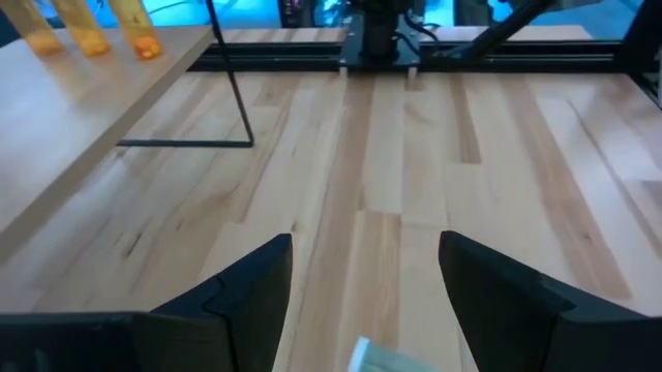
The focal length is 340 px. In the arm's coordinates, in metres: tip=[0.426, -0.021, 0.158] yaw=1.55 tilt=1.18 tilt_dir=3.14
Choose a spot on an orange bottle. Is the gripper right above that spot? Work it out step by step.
Orange bottle: at (139, 31)
Where the gripper would land: below the image
Error right in the image ≈ -0.166 m
Error up in the image ≈ 0.214 m
Image right, in the arm's axes = (cos(yaw), sin(yaw)) = (cos(1.55), sin(1.55)) = (0.021, 1.000)
Image up, in the arm's axes = (-sin(yaw), cos(yaw)) = (-1.000, 0.021)
Move = error right × image right + error up × image up = -0.166 × (0.021, 1.000) + 0.214 × (-1.000, 0.021) = (-0.217, -0.162) m
Goal = tip + move = (0.426, -0.021) + (-0.217, -0.162) = (0.209, -0.183) m
Distance to move = √((-0.217)² + (-0.162)²) = 0.271 m
Lined up (within 0.02 m)? 0.271 ≥ 0.02, so no
